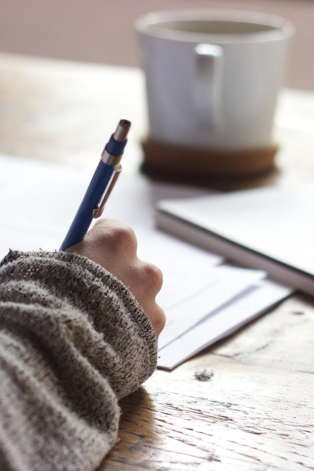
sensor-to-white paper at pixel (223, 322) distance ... 42.3 centimetres.
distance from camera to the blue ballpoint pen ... 36.5 centimetres.
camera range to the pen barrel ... 36.8 centimetres.
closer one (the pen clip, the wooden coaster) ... The pen clip.
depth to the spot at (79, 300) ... 34.6 centimetres.
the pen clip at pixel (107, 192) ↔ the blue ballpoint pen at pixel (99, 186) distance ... 0.7 centimetres.
